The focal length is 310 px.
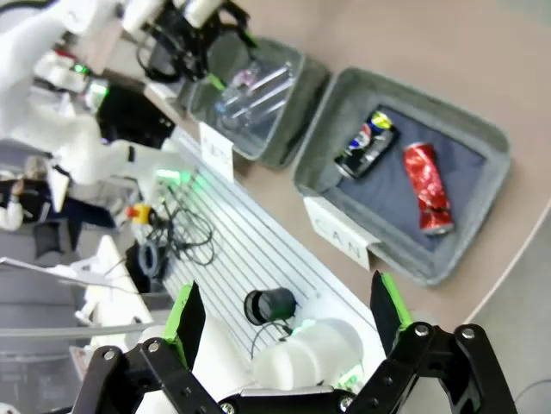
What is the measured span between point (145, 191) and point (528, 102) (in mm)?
1095

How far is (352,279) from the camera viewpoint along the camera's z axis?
1.683 feet

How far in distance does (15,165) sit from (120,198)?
2501 mm

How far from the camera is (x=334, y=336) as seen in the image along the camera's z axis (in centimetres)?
57.8

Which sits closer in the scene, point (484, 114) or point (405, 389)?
point (405, 389)

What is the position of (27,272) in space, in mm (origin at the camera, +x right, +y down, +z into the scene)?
(-2552, 613, 2460)

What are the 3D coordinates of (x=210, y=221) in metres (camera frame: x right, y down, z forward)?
(-0.198, 0.024, 0.939)

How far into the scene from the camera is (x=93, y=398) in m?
0.07

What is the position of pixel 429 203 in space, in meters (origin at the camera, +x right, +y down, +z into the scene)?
(0.219, -0.013, 0.412)

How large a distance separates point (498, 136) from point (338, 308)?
1.559ft

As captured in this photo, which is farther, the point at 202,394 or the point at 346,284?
the point at 346,284

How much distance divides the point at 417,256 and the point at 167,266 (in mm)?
863

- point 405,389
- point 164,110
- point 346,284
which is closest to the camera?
point 405,389

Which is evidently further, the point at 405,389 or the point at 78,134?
the point at 78,134

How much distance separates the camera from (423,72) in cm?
46.9

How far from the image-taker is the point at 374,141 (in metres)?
0.47

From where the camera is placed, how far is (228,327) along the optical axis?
2.805 feet

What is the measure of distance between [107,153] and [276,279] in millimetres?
632

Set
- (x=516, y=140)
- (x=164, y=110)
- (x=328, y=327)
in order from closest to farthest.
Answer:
(x=516, y=140)
(x=328, y=327)
(x=164, y=110)

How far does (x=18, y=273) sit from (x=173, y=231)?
2668 millimetres

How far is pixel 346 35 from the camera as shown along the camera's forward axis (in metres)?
0.57

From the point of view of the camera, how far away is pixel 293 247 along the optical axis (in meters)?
0.75

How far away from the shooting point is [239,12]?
0.43 m
